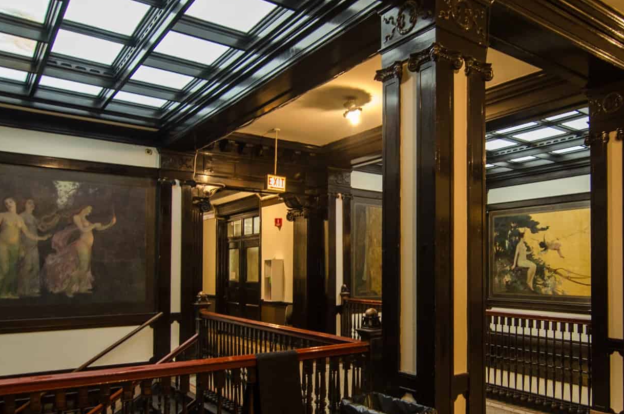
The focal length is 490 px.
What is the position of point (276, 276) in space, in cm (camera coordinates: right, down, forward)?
(-62, 130, 896)

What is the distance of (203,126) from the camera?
5880 millimetres

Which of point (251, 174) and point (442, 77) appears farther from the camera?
point (251, 174)

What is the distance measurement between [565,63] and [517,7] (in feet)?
3.14

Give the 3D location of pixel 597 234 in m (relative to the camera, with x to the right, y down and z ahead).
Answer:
(2.48, 0.24, 4.07)

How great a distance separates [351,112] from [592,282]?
2951 mm

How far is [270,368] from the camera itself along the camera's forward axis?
105 inches

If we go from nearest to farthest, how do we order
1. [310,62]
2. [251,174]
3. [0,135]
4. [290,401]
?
[290,401] → [310,62] → [0,135] → [251,174]

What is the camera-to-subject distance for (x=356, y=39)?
365cm

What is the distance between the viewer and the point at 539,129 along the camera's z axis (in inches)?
248

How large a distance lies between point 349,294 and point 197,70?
442 cm

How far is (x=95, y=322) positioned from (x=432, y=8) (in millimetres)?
5335

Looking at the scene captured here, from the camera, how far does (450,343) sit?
258 cm

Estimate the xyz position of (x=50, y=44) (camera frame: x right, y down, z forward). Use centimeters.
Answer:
(-215, -132, 440)

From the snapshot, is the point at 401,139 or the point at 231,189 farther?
the point at 231,189

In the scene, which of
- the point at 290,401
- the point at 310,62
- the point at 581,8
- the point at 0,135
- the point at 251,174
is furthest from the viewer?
the point at 251,174

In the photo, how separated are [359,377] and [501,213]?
6.95 meters

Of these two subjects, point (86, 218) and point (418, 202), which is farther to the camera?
point (86, 218)

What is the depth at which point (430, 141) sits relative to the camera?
2706mm

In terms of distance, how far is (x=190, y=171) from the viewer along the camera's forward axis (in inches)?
272

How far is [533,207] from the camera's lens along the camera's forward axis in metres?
8.71

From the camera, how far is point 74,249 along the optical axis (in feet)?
20.0

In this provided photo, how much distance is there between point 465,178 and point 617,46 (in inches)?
78.5
